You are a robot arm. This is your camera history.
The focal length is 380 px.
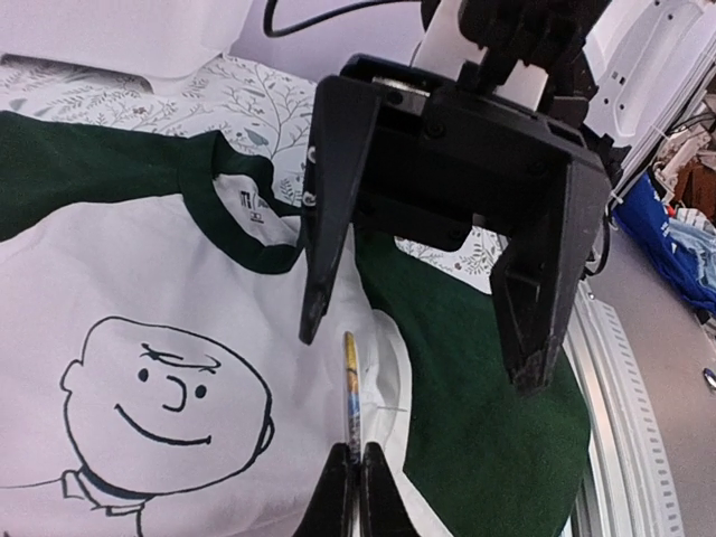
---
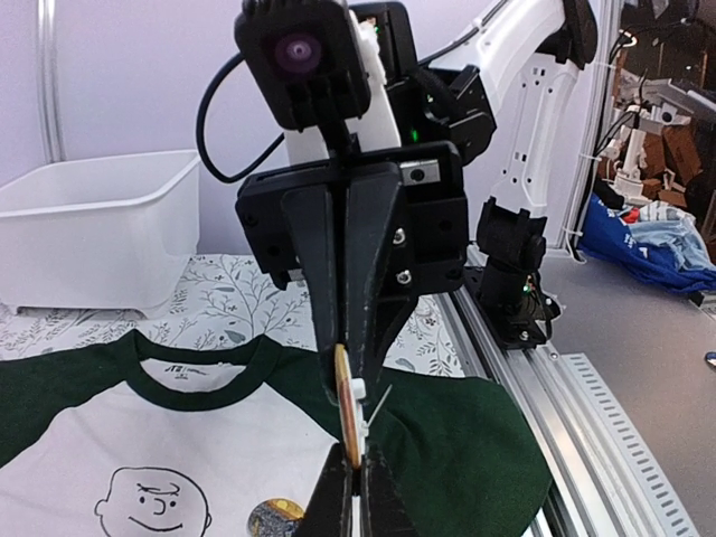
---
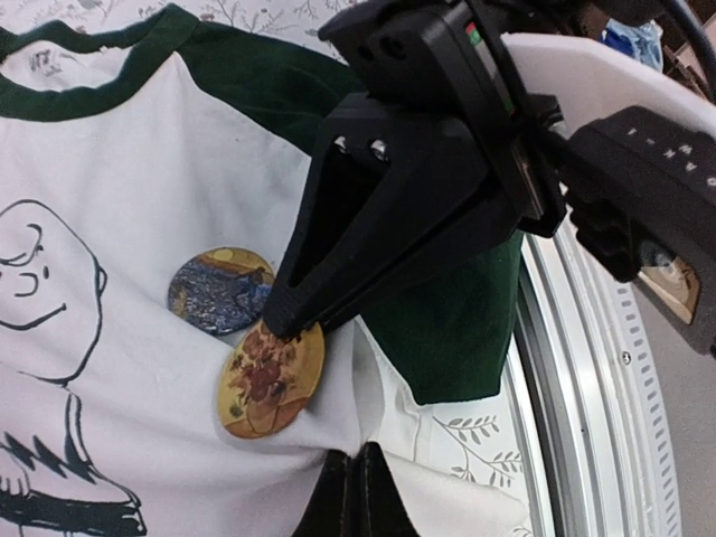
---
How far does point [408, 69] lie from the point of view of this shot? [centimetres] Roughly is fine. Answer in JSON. {"value_cm": 9}
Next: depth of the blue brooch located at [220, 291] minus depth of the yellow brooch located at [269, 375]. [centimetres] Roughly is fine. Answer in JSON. {"value_cm": 4}
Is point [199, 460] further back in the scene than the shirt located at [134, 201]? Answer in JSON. {"value": false}
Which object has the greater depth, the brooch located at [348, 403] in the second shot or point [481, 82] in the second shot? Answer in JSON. {"value": "point [481, 82] in the second shot"}
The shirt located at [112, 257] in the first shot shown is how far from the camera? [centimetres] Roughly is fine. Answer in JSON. {"value_cm": 19}
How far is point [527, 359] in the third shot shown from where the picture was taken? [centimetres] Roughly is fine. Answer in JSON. {"value_cm": 21}
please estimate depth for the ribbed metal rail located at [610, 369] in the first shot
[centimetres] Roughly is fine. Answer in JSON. {"value_cm": 30}
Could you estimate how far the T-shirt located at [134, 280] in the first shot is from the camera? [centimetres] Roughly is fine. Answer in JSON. {"value_cm": 19}
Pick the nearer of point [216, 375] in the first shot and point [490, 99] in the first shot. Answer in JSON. {"value": "point [490, 99] in the first shot"}
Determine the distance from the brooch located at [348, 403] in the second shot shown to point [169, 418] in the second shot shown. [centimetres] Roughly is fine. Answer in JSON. {"value_cm": 30}
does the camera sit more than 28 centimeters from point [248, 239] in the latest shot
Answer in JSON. {"value": false}
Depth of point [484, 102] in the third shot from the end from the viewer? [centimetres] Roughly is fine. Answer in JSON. {"value_cm": 13}
